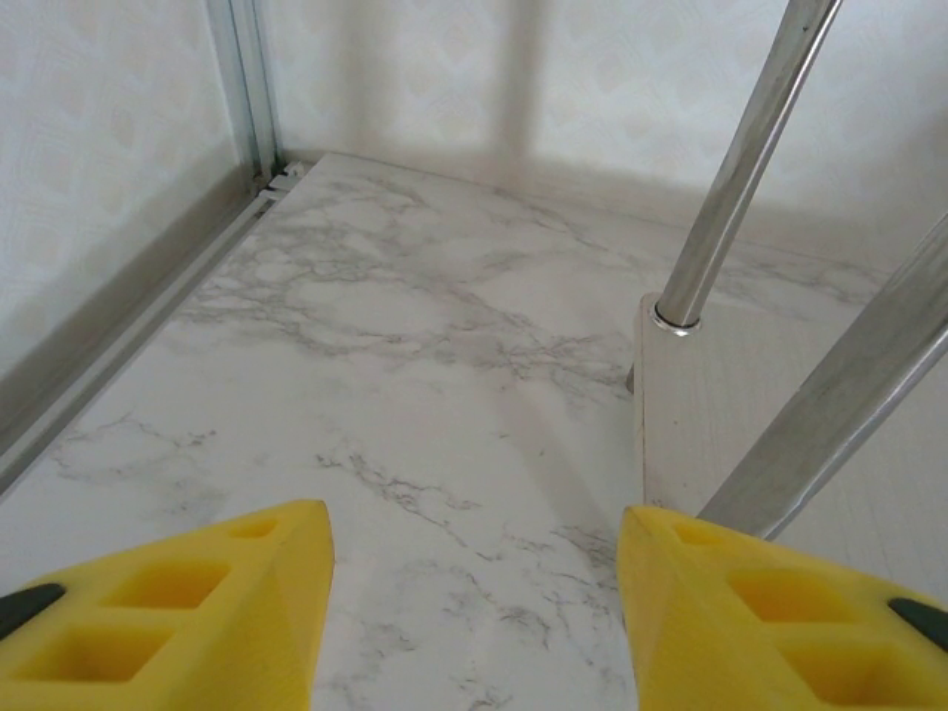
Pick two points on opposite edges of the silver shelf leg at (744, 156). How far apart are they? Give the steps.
Physical size ≈ 1.8 cm
Edge pixels: (729, 150), (765, 166)
Size in the image = √((765 − 729)² + (166 − 150)²) = 39 px
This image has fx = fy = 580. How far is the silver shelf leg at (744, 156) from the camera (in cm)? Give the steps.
Depth = focal length × physical size / size in the image = 580 × 1.8 / 39 = 26.8 cm
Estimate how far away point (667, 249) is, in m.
0.509
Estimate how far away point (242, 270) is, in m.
0.442
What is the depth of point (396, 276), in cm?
45.2
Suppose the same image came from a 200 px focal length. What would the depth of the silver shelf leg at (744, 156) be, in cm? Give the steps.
Depth = focal length × physical size / size in the image = 200 × 1.8 / 39 = 9.2 cm
